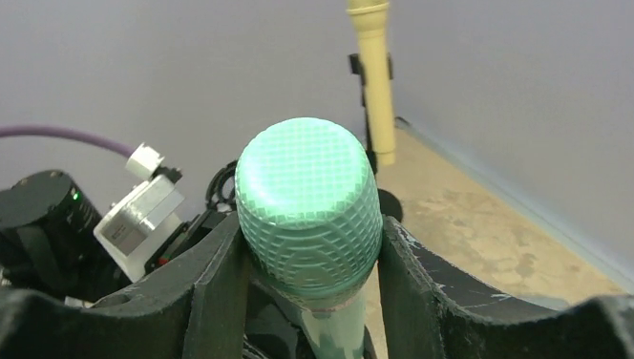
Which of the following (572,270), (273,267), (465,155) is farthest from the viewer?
(465,155)

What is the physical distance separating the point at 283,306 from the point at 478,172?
0.597 meters

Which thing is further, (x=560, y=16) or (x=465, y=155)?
(x=465, y=155)

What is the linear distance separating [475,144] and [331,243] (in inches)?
29.70

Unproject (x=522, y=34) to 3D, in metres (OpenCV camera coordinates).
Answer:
(0.300, -0.211, 0.596)

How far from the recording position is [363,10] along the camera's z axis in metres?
0.469

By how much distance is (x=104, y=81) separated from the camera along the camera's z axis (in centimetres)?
60.9

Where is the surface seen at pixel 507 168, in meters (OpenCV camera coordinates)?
(0.345, -0.020, 0.745)

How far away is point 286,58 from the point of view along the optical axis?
0.752m

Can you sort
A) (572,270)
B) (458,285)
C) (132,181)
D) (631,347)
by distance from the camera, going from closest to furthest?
(631,347), (458,285), (572,270), (132,181)

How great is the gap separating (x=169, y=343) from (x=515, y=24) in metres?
0.671

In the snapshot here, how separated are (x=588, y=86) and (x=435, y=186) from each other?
0.310m

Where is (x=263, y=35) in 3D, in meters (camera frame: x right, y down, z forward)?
(-0.092, -0.245, 0.702)

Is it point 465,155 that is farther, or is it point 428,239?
point 465,155

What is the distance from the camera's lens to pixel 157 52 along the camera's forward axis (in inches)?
24.65

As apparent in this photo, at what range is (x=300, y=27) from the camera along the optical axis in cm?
73.1

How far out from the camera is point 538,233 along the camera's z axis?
68.3 centimetres

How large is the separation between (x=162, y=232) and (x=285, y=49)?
528 millimetres

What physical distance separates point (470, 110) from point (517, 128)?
0.334 ft

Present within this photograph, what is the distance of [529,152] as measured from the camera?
684mm

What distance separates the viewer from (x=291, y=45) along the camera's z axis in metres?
0.741

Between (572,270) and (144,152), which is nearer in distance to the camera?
(144,152)

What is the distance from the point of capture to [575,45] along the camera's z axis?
1.757 feet
